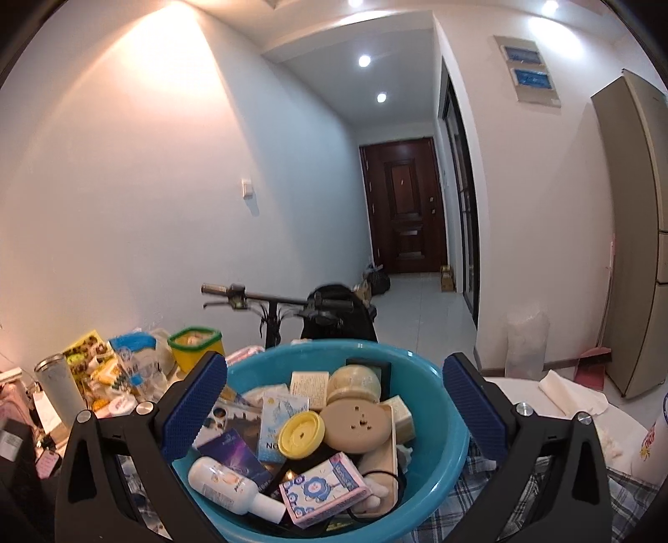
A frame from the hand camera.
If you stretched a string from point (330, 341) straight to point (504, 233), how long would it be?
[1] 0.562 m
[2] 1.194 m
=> 2
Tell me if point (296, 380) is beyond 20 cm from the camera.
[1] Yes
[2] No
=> 1
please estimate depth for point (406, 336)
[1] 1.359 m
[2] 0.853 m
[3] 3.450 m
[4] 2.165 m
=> 4
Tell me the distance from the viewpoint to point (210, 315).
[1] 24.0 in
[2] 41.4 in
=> 2
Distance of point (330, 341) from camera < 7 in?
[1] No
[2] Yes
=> 1
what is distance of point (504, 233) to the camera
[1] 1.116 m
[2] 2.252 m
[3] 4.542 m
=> 1
